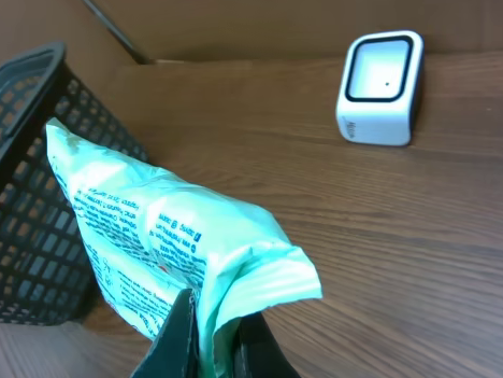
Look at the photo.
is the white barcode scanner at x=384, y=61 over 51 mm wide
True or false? true
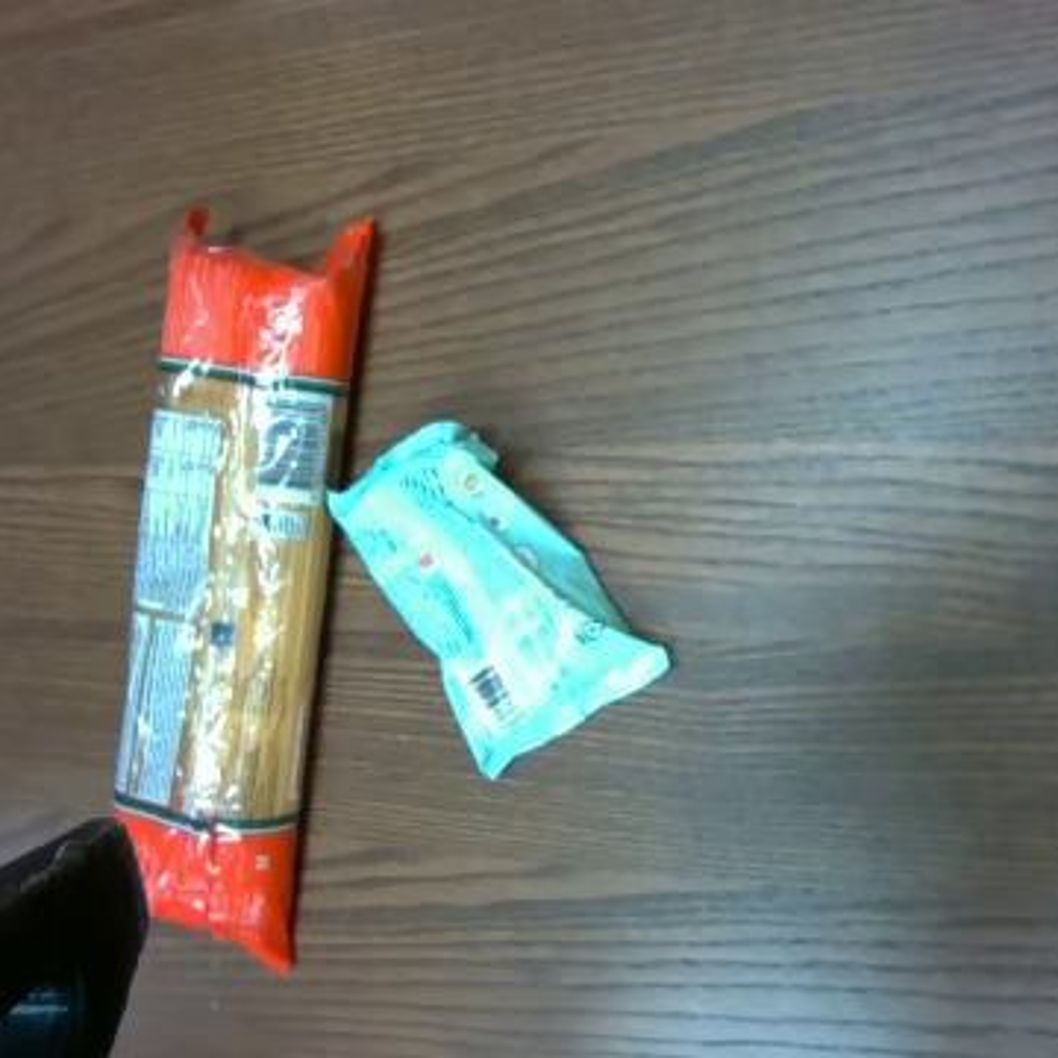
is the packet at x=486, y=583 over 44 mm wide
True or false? true
